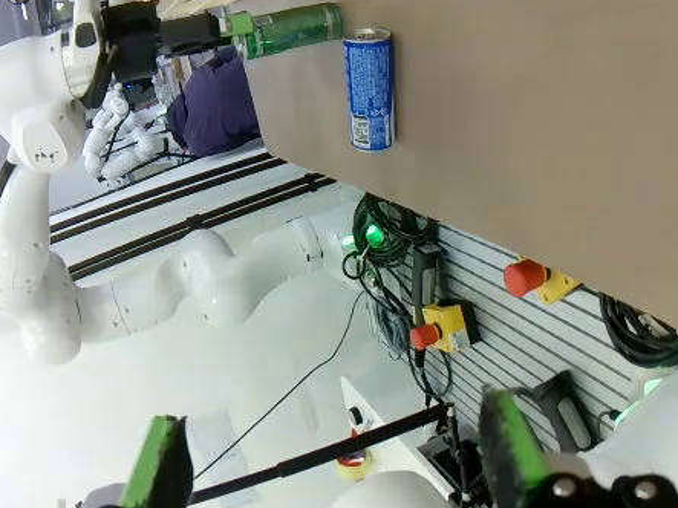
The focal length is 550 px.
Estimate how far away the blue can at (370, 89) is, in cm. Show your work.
Physical size ≈ 4.9 cm
Edge pixels: (348, 91), (392, 89)
Size in the image = √((392 − 348)² + (91 − 89)²) = 44 px
Depth = focal length × physical size / size in the image = 550 × 4.9 / 44 = 61.2 cm
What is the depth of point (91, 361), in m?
1.651
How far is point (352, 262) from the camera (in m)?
1.099
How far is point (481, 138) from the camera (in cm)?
49.3
